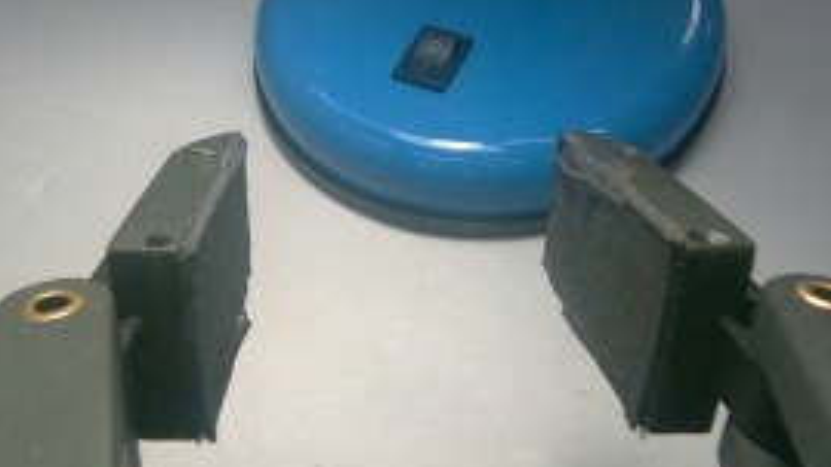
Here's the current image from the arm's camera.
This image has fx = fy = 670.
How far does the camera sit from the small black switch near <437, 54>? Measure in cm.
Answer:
approx. 18.4 centimeters
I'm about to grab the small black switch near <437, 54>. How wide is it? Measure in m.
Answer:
approx. 0.014 meters
